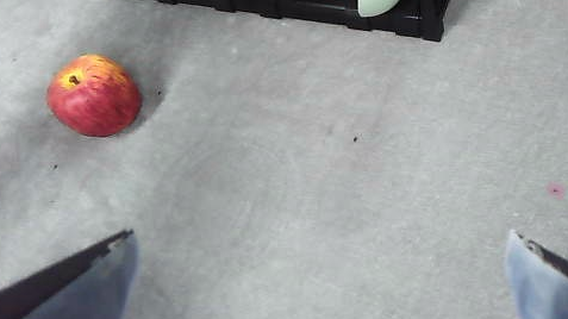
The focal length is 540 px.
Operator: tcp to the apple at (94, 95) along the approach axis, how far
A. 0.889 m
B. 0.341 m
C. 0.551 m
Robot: B.
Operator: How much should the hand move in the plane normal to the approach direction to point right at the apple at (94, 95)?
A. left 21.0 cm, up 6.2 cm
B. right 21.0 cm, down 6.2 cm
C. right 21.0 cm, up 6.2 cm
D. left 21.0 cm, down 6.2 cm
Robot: D.
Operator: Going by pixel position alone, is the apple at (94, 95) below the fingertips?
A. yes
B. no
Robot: B.
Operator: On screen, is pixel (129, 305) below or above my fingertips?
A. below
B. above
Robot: A.
